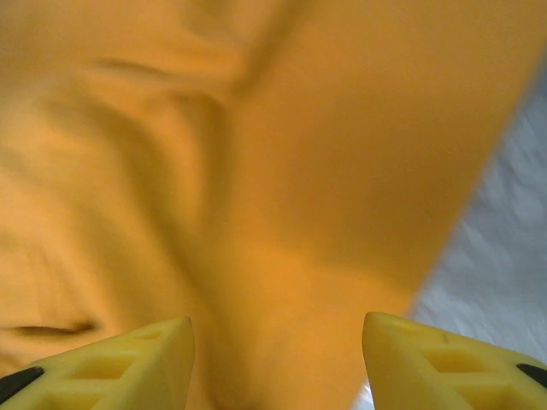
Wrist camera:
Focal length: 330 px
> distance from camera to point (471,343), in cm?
7.1
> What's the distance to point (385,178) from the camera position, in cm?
16.3
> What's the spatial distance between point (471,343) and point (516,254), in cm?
10.1
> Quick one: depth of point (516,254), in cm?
14.8
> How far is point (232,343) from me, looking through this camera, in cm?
16.9
